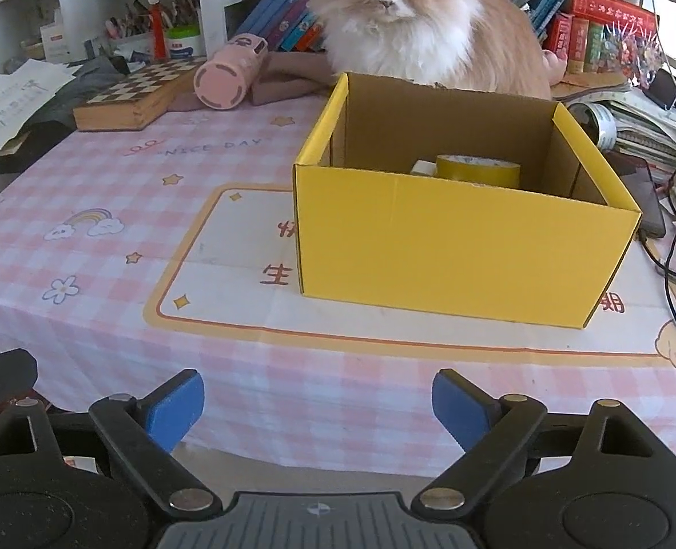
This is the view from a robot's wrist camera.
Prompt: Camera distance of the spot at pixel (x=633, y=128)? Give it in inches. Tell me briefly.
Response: Depth: 19.8 in.

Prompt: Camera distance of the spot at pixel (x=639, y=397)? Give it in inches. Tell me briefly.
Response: Depth: 10.4 in.

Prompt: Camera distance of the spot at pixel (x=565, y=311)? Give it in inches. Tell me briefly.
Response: Depth: 12.0 in.

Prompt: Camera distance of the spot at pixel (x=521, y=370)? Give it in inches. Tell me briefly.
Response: Depth: 11.4 in.

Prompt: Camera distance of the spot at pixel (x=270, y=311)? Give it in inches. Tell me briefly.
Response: Depth: 12.9 in.

